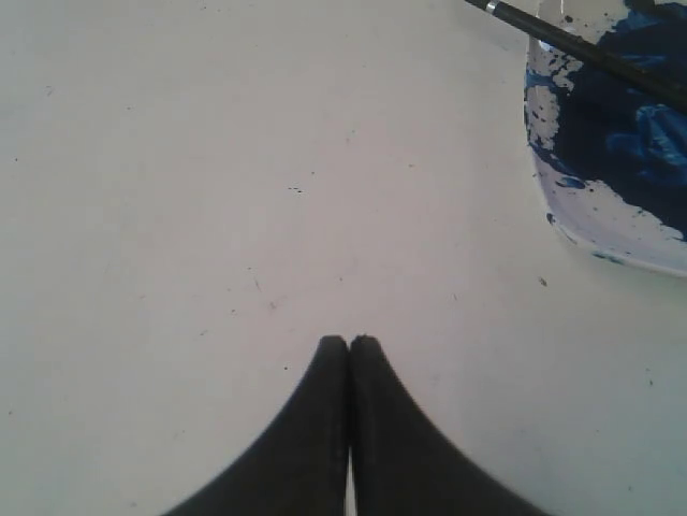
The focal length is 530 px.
### Compare the depth of the point at (447, 170) and the point at (294, 470). Which is farther?
point at (447, 170)

### How far back from the lens is the point at (56, 235)? Report lengths in millimeters.
325

### what is distance of the point at (631, 162) to the camera
Report lengths in millimeters.
268

### Find the real distance, not the image one, between the point at (189, 492) and the point at (364, 464). Report lengths in millimeters.
174

### Tell me how far it is between the point at (294, 470) and the point at (447, 170). Report lengths in millimeters.
251

### the depth at the point at (275, 79)? Report lengths in millimeters.
393

